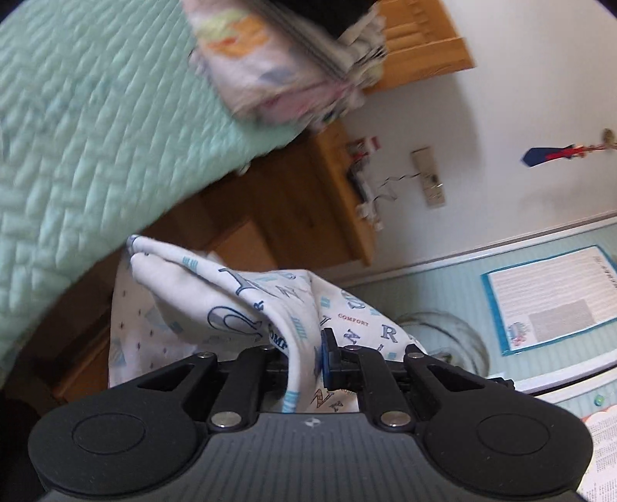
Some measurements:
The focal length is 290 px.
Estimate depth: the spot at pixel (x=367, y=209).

Approximately 87.4 centimeters.

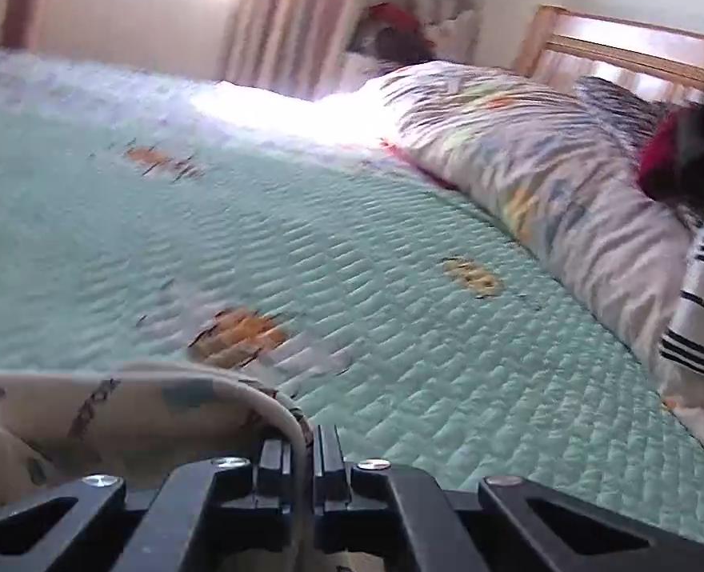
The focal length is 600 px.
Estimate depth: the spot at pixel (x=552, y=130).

Approximately 86.3 centimeters.

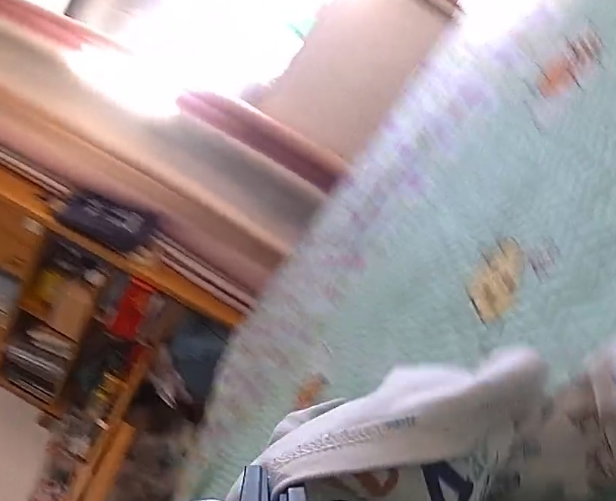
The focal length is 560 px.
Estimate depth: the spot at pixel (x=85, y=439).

Approximately 218.6 centimeters.

